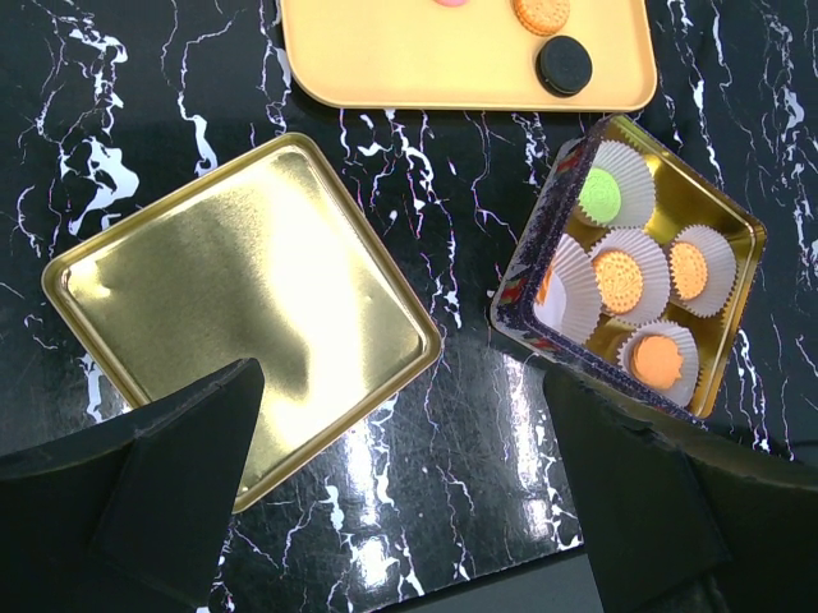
Assuming camera axes x forward, y right, z up, what's the position vector of the orange cookie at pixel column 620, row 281 with respect to the gripper fingertips, in cm?
(23.2, 16.3, 4.2)
